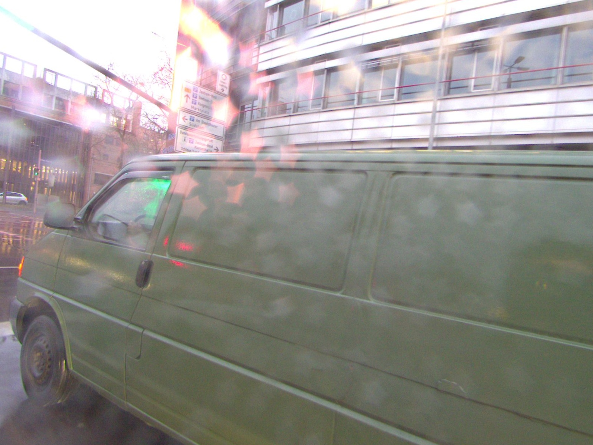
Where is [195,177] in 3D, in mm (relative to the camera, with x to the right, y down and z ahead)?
(-585, -253, 2184)

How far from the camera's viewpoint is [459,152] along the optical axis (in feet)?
4.78

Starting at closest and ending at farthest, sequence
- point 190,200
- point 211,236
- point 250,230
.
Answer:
point 250,230 → point 211,236 → point 190,200

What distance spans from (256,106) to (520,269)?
147 cm

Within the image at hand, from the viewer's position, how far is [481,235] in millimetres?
1304

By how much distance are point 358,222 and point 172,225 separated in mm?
1188

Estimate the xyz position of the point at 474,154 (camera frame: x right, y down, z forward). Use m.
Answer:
(0.72, -0.27, 1.45)

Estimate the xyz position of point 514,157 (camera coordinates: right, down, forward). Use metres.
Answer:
(0.79, -0.23, 1.29)

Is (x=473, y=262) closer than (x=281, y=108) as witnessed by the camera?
Yes

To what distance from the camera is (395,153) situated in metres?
1.60

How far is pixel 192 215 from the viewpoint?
6.90ft

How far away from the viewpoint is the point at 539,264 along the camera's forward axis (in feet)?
3.51

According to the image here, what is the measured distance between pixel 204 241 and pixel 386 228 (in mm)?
1030

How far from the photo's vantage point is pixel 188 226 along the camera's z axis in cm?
210

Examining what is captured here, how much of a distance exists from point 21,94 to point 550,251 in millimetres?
71006

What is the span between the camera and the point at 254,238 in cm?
166

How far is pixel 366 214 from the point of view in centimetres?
159

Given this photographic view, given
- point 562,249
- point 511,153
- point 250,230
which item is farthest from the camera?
point 250,230

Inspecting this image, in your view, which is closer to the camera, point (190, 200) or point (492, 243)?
point (492, 243)

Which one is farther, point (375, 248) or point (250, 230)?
point (250, 230)

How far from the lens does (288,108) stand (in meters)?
1.84

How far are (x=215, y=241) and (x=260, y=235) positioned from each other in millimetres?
360

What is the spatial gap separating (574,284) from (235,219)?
4.71 ft
